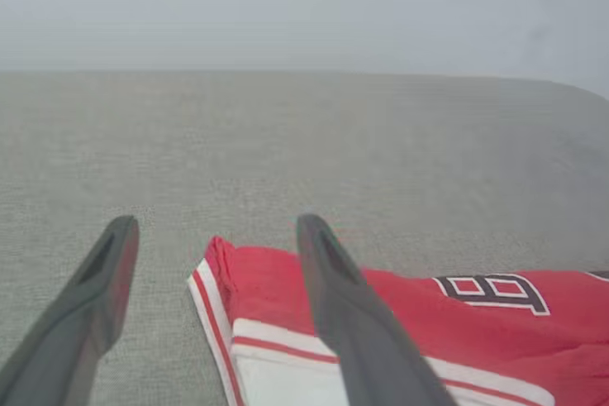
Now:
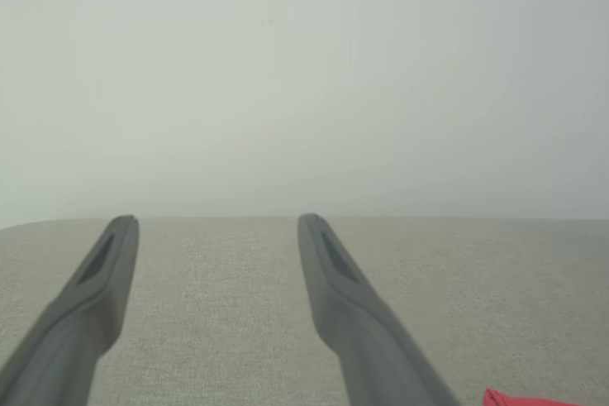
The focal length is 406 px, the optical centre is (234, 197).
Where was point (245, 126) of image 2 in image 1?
out of view
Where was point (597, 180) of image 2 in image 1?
[471, 38]
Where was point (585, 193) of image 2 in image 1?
[458, 51]
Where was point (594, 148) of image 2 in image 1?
[474, 4]
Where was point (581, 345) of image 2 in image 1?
[446, 192]
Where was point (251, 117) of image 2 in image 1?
out of view
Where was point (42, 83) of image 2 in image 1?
out of view
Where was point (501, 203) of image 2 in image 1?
[383, 59]
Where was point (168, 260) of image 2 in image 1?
[15, 121]
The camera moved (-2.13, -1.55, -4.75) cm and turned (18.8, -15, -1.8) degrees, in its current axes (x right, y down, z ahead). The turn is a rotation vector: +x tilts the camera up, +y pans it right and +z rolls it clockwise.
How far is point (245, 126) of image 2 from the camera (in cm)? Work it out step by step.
Match in image 1: out of view, so can't triangulate
Depth by eye ≈ 69.5 cm
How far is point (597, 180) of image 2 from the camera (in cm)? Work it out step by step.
Match in image 1: (471, 38)
Lens distortion: too large to triangulate
Depth by eye ≈ 70.6 cm
